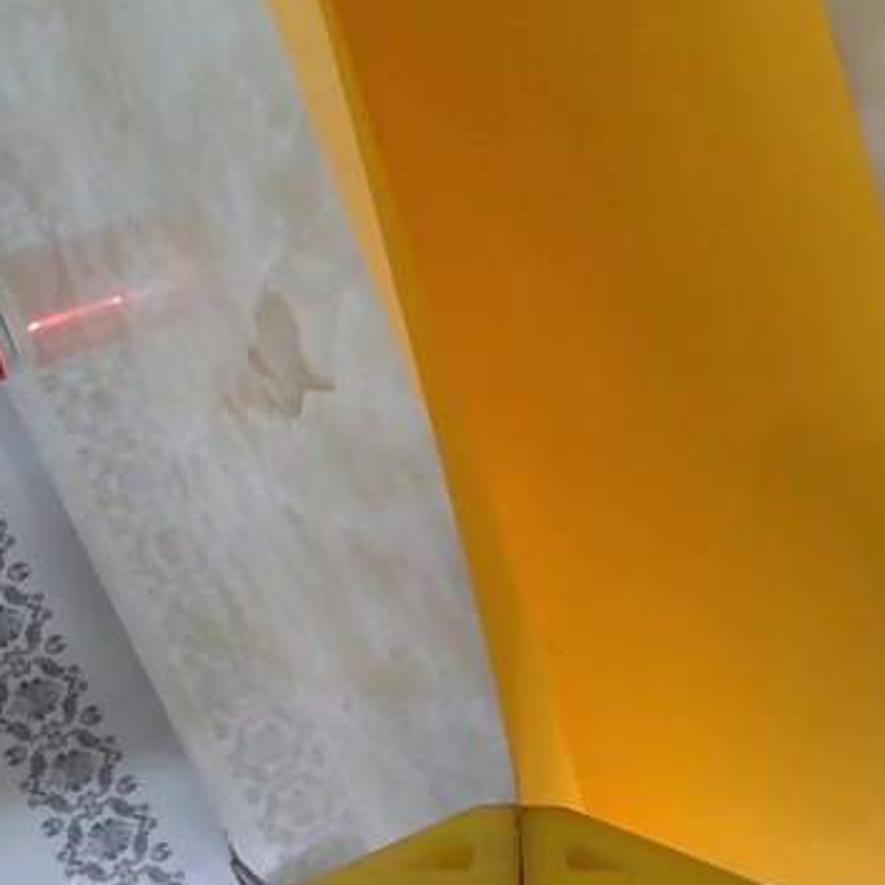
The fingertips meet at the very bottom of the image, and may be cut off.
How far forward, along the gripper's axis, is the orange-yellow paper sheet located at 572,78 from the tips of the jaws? 0.040 metres
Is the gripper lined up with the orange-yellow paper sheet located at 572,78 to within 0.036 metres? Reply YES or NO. NO
